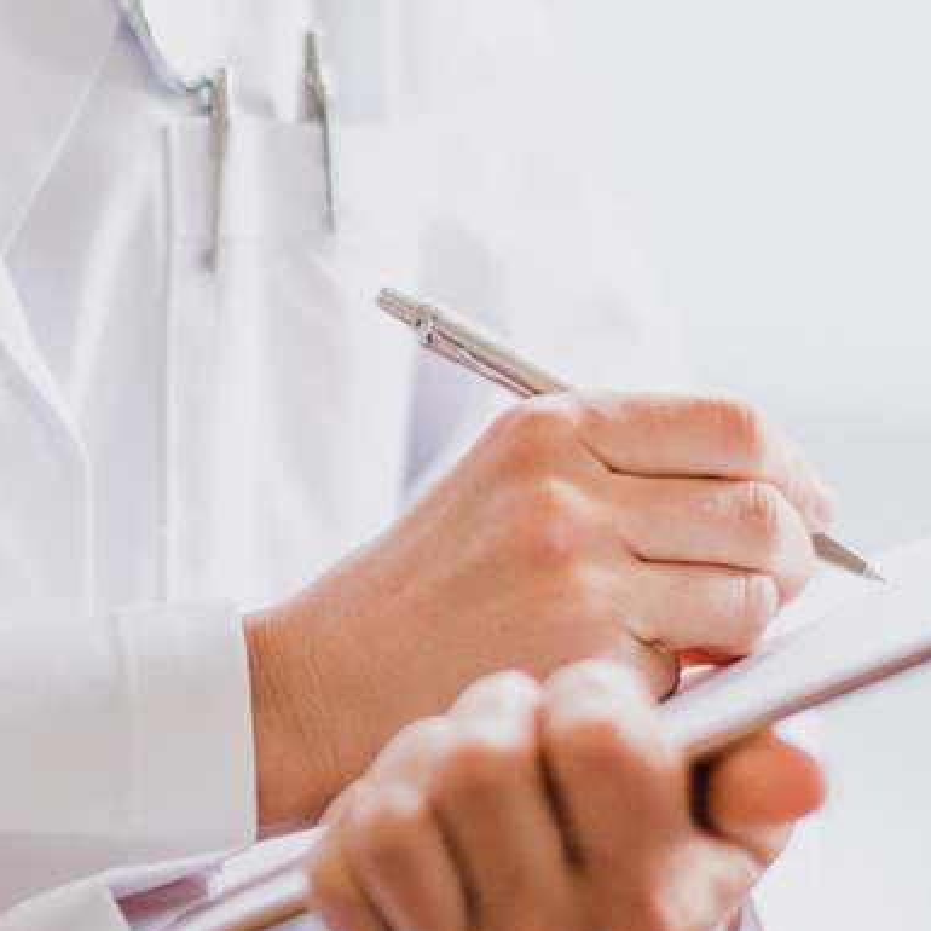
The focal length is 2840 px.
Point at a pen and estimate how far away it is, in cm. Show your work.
Position in the image: (540, 383)
Endpoints: (380, 296), (879, 576)
Apparent size = √((879 − 380)² + (576 − 296)²) = 572 px
True size ≈ 14.0 cm
Distance = focal length × true size / apparent size = 2840 × 14.0 / 572 = 69.5 cm
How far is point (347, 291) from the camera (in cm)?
77.2
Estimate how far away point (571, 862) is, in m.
0.570
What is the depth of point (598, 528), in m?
0.640
